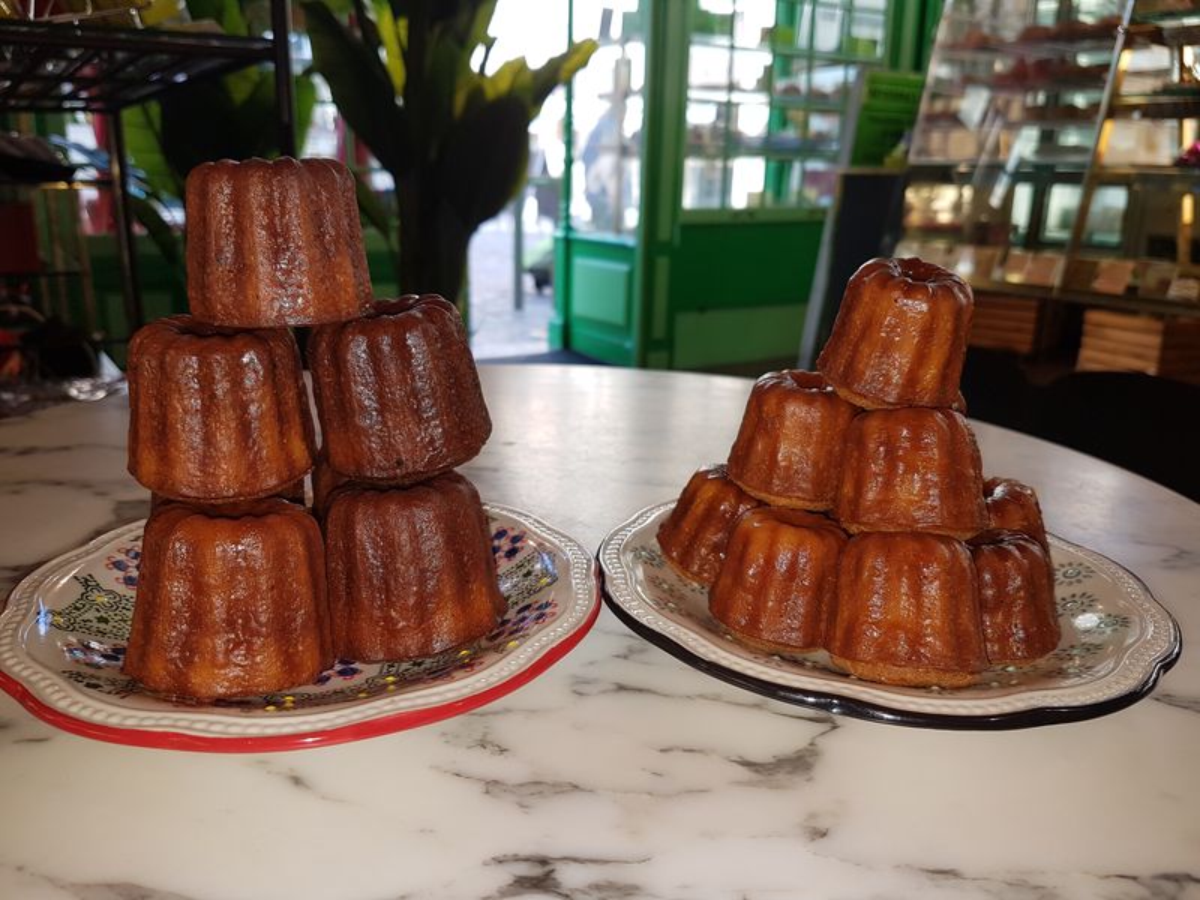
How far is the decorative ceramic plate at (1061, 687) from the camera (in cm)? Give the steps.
Opposite edges: (603, 597), (1181, 649)
Physical size ≈ 21.7 cm
Apparent size = √((1181 − 603)² + (649 − 597)²) = 580 px
Focal length ≈ 900 px
Depth = focal length × physical size ÷ apparent size = 900 × 21.7 ÷ 580 = 33.7 cm
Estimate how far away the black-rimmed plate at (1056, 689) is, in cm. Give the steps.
Opposite edges: (603, 600), (1182, 646)
Physical size ≈ 21.7 cm
Apparent size = √((1182 − 603)² + (646 − 600)²) = 581 px
Depth = focal length × physical size ÷ apparent size = 900 × 21.7 ÷ 581 = 33.6 cm
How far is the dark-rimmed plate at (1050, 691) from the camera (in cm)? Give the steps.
Opposite edges: (601, 592), (1183, 647)
Physical size ≈ 21.9 cm
Apparent size = √((1183 − 601)² + (647 − 592)²) = 585 px
Depth = focal length × physical size ÷ apparent size = 900 × 21.9 ÷ 585 = 33.7 cm
